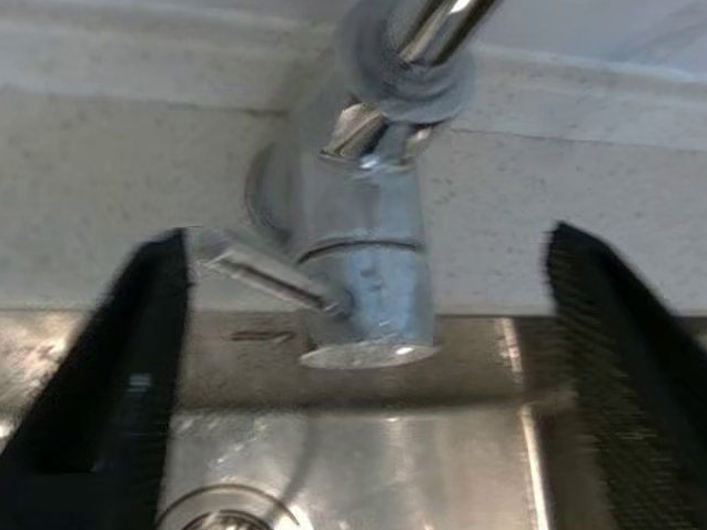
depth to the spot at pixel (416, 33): 21.6 cm
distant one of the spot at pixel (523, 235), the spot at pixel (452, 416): The spot at pixel (452, 416)
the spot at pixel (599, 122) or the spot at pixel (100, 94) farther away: The spot at pixel (599, 122)
